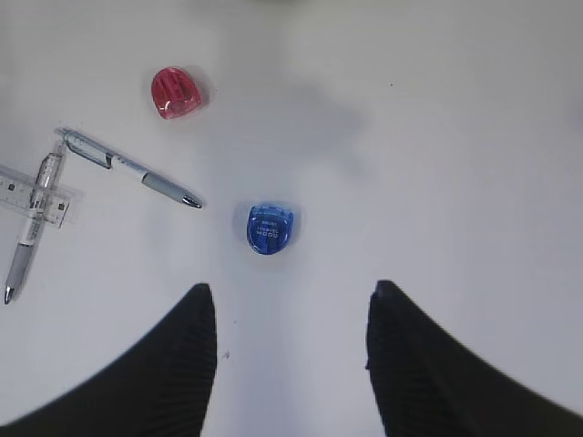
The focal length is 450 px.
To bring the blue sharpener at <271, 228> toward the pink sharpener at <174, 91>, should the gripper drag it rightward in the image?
No.
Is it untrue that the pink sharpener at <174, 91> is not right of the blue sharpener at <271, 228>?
No.
